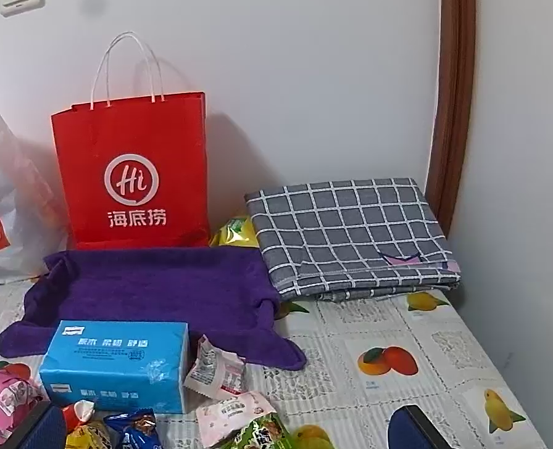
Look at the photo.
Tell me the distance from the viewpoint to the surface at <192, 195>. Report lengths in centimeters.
57.1 centimeters or so.
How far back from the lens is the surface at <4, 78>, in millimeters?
Maybe 537 millimeters.
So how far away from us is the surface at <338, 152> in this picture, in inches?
28.5 inches from the camera.
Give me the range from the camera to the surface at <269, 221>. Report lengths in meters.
Depth: 0.630 meters.
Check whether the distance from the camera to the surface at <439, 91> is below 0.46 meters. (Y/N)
N
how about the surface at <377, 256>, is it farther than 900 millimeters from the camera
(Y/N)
N
